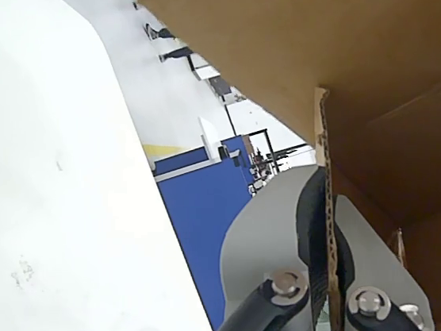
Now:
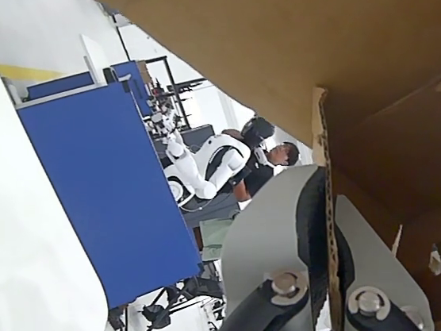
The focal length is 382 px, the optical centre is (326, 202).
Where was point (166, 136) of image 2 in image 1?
hidden
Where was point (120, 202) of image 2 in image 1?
hidden
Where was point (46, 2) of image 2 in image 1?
[171, 90]
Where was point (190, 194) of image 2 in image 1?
hidden
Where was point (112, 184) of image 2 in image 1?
hidden
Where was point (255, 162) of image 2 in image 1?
hidden
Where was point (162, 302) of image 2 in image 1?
out of view
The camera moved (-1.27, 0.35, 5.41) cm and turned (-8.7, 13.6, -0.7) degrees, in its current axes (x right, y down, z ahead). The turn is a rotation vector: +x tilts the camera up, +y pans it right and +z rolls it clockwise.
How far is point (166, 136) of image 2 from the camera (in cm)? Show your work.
Same point in image 1: hidden, so can't triangulate
Estimated depth ≈ 211.3 cm
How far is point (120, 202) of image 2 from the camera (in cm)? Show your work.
Same point in image 1: hidden, so can't triangulate
Estimated depth ≈ 105.3 cm
